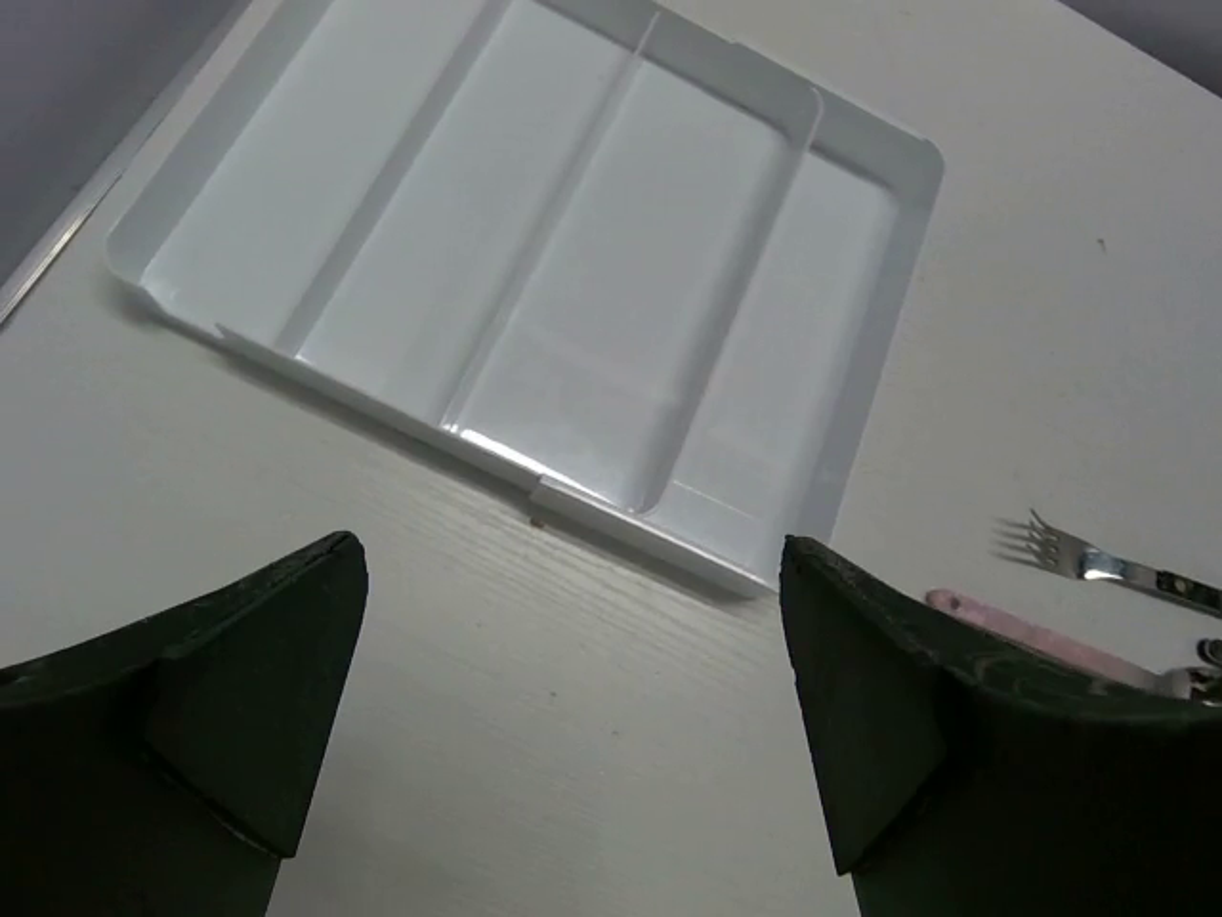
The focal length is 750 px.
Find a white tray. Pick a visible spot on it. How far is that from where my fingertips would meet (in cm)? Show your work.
Where the fingertips would meet: pixel (569, 550), depth ~ 14.9 cm
White tray: pixel (579, 243), depth ~ 39.3 cm
Ahead = object depth - fingertip depth = 39.3 - 14.9 = 24.4 cm
Right of the fingertips ~ -0.4 cm
Down from the fingertips ~ -13.3 cm
Distance = sqrt(ahead**2 + right**2 + down**2) = sqrt(24.4**2 + (-0.4)**2 + (-13.3)**2) = 27.8 cm
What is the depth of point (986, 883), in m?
0.073
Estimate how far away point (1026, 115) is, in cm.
48.3
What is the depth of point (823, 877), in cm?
35.3
